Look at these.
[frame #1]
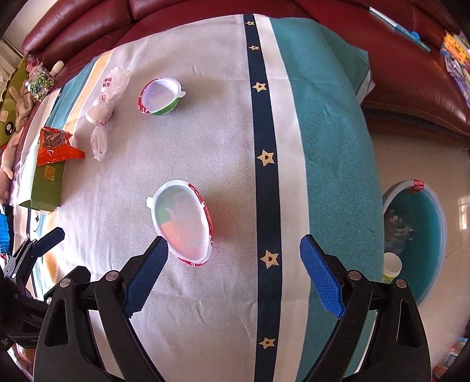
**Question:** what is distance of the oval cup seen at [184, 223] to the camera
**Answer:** Approx. 16.0 cm.

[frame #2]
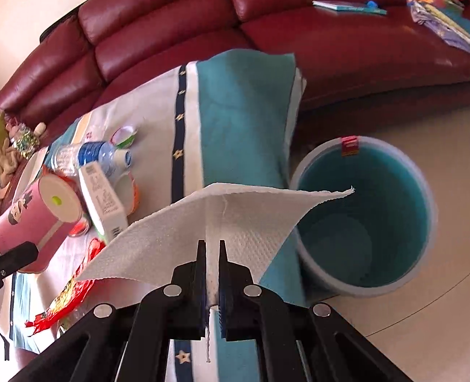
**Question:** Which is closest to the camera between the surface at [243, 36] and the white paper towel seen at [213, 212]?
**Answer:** The white paper towel seen at [213, 212].

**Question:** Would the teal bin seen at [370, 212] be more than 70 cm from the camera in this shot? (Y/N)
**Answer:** N.

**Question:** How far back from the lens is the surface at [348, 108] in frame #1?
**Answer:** Approx. 16.5 cm.

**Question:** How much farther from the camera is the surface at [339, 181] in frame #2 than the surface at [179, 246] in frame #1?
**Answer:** 22.3 cm.

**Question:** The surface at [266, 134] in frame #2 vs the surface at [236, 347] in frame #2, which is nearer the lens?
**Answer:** The surface at [236, 347] in frame #2.

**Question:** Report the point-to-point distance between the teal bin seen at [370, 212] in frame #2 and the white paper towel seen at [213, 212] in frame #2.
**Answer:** Approx. 41.8 cm.

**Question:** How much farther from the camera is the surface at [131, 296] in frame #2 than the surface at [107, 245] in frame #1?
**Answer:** 5.7 cm.

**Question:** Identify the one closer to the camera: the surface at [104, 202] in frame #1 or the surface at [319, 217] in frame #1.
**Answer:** The surface at [319, 217] in frame #1.

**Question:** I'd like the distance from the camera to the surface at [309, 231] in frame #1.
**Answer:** Approx. 14.8 cm.

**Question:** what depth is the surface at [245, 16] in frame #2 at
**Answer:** Approx. 75.5 cm.

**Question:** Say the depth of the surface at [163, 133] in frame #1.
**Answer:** Approx. 18.8 cm.

